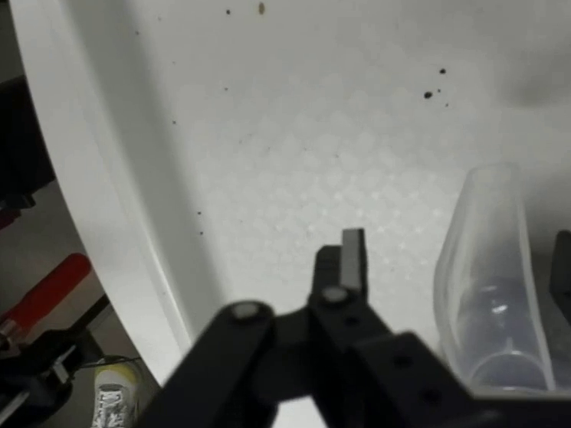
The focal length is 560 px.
### I'd like to know the distance between the point at column 467, row 53 and the point at column 60, row 129.
a. 316 mm b. 490 mm c. 204 mm
c.

### Is the point at column 388, row 251 or the point at column 467, row 53 the nearer one?
a. the point at column 467, row 53 b. the point at column 388, row 251
a.

### Based on this photo, what's the distance between the point at column 90, row 215 and the point at column 532, row 21?
a. 448 mm b. 71 mm c. 243 mm d. 131 mm
c.

